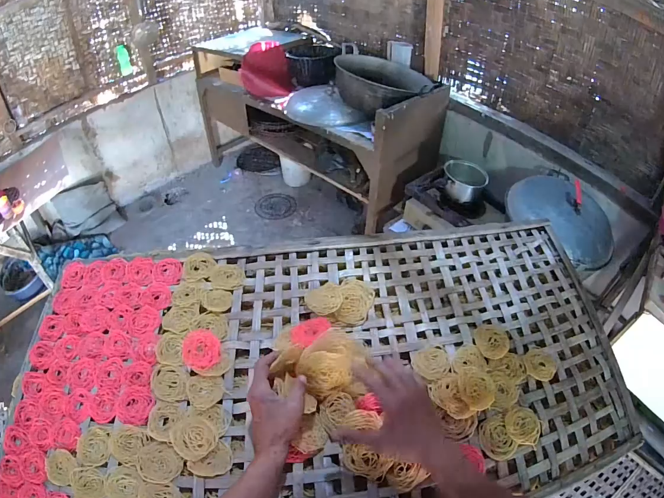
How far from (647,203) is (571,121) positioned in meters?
0.471

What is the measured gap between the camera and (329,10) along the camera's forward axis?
68.63 inches

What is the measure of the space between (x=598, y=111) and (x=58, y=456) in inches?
73.81

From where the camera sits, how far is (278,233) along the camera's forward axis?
78.22 inches

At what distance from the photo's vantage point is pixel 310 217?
6.850 ft

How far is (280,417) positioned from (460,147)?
1.491m

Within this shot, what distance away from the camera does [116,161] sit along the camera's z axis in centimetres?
191.9

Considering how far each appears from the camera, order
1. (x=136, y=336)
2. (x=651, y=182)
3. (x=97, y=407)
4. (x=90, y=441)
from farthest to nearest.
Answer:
(x=651, y=182) → (x=136, y=336) → (x=97, y=407) → (x=90, y=441)

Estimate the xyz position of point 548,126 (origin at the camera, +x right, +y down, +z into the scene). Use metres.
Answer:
(0.970, -0.535, 1.341)

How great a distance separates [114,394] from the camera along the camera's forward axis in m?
0.488

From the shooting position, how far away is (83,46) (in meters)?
1.353

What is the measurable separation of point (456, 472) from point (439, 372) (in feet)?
0.662

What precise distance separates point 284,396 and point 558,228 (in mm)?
936

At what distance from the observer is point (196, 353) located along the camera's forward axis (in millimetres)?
552

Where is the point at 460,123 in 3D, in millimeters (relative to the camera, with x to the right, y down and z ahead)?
(605, -581, 1547)

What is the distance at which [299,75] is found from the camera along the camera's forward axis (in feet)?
5.326

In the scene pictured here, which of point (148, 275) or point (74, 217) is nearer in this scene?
point (148, 275)

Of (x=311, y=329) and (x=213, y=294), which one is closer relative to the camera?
(x=311, y=329)

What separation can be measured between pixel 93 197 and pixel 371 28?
1.864m

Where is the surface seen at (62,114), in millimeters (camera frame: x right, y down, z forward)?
(-1513, -766, 1525)

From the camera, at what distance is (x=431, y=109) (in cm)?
135.4

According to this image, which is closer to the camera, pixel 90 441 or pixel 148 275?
pixel 90 441

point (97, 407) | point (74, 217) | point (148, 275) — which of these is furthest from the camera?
point (74, 217)
